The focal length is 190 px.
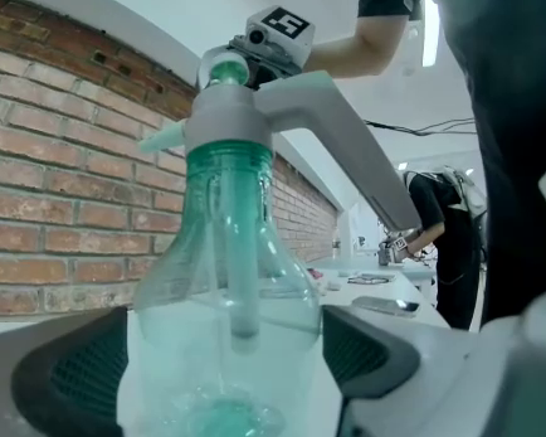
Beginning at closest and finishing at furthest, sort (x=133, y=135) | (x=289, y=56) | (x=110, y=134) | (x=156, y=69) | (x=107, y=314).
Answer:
(x=107, y=314) → (x=289, y=56) → (x=110, y=134) → (x=133, y=135) → (x=156, y=69)

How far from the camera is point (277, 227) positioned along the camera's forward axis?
41.76 inches

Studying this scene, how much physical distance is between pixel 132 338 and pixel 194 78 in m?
0.696

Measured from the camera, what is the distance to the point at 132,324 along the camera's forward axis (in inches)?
10.77

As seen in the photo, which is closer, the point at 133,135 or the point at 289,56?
the point at 289,56

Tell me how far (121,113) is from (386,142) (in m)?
3.639

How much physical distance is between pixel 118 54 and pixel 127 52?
0.111 ft

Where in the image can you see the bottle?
(224, 309)

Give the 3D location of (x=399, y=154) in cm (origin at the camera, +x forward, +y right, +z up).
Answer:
(327.3, 239.6, 116.4)

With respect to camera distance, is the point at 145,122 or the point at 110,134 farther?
the point at 145,122

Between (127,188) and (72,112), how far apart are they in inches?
8.50

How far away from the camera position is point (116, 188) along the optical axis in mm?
325

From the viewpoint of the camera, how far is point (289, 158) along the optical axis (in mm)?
1132

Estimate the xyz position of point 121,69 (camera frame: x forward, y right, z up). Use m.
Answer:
(0.319, -0.376, 0.403)

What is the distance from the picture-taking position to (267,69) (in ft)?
0.675

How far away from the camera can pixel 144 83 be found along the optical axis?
0.385 meters

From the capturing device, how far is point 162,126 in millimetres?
446

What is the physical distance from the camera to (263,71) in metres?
0.208
